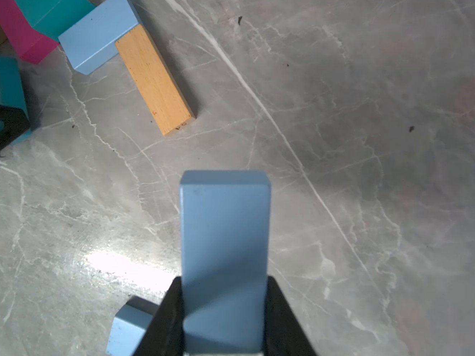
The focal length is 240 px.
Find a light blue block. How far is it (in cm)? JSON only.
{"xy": [88, 40], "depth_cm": 17.9}
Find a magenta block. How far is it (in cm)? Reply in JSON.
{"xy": [31, 43], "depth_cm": 18.7}
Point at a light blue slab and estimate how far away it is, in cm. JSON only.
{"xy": [131, 320], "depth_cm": 17.7}
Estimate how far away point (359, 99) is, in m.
0.165
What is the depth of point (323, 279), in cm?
16.8
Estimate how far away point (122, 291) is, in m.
0.191
